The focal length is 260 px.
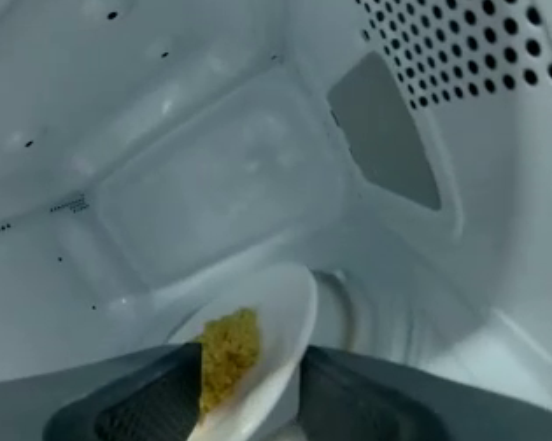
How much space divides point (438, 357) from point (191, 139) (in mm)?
268

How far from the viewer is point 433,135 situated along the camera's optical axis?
0.092 m

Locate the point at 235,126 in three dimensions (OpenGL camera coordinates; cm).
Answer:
(-4.1, 9.8, -26.2)

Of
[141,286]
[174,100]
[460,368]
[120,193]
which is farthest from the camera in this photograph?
[141,286]

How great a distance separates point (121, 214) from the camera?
284 millimetres

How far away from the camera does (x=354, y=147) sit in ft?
0.642

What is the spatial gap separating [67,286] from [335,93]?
0.309 meters

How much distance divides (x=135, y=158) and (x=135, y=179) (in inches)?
1.01

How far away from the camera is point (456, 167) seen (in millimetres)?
89

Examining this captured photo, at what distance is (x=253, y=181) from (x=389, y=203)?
0.503 ft

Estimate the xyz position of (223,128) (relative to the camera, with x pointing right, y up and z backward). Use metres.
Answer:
(-0.053, 0.096, -0.261)

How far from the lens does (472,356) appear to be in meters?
0.096

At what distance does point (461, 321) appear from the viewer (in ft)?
0.361

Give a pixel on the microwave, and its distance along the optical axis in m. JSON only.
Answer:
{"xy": [202, 174], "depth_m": 0.278}

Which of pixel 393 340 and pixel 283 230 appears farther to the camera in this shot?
pixel 283 230

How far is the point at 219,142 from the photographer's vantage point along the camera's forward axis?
266 mm

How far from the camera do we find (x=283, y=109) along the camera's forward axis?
10.24 inches

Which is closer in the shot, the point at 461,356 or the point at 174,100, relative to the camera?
the point at 461,356
